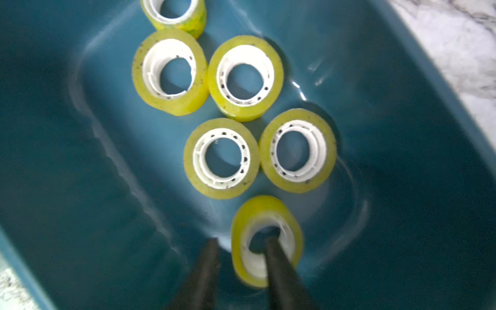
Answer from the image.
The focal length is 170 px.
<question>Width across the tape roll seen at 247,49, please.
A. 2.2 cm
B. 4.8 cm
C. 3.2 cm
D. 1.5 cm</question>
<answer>B</answer>
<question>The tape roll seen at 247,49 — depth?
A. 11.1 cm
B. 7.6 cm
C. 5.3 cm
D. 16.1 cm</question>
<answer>A</answer>
